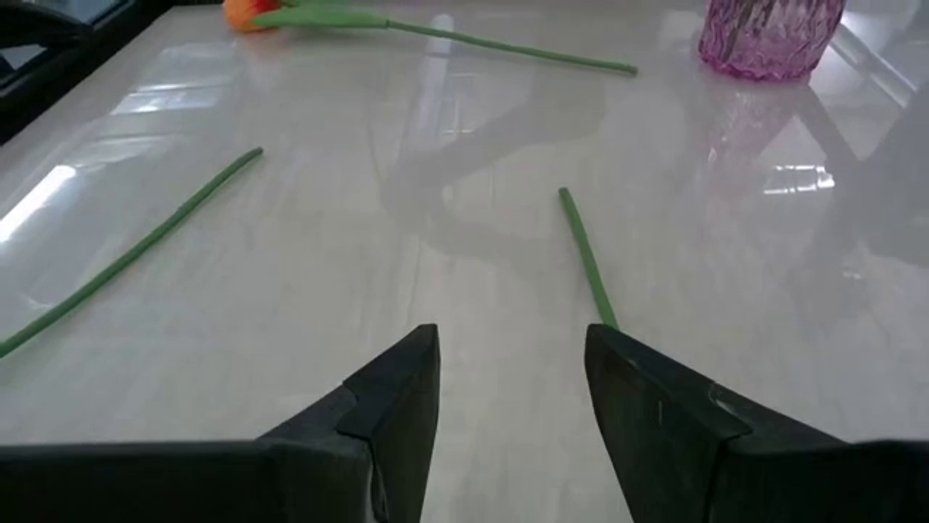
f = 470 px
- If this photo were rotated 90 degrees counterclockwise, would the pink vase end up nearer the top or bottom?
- top
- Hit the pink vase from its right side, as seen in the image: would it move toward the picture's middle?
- yes
